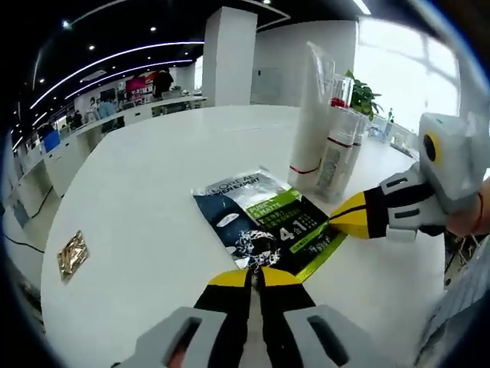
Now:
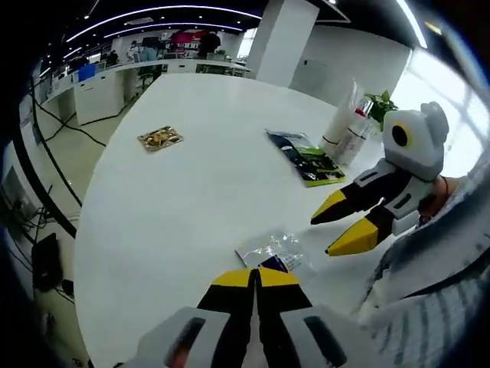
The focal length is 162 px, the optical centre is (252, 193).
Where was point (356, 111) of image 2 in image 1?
[332, 103]
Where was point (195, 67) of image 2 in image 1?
[151, 112]
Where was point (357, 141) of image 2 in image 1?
[350, 154]
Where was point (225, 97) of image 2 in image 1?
[154, 148]
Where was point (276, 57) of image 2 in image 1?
[228, 77]
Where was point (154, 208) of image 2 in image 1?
out of view
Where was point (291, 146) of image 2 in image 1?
[235, 212]
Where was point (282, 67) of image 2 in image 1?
[238, 85]
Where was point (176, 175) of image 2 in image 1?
out of view
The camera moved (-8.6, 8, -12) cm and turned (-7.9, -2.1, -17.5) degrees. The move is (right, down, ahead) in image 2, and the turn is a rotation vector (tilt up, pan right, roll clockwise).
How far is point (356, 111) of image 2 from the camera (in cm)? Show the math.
Same point in image 1: (332, 103)
Lens distortion: too large to triangulate
Depth by eye: about 25.9 cm
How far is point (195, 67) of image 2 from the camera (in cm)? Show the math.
Same point in image 1: (151, 112)
Lens distortion: too large to triangulate
Depth by eye: about 156.4 cm
